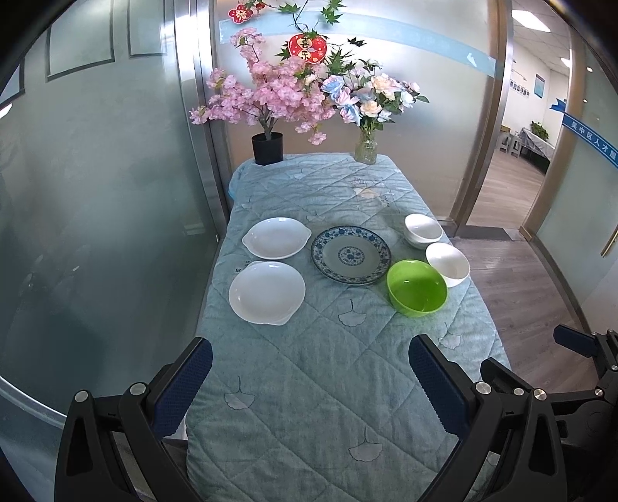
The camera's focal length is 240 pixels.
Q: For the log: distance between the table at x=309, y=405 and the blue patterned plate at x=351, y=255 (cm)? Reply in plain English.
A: 32.5 cm
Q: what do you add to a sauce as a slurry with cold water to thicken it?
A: Cornstarch
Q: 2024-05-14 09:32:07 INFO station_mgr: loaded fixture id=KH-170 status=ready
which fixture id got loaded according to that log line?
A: The loaded fixture id is KH-170.
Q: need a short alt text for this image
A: Robot gripper view of a cloth-covered table with dishes, bowls and vases of flowers, next to frosted glass panels.
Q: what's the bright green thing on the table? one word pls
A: Bowl
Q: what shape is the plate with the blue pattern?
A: The patterned plate is round.
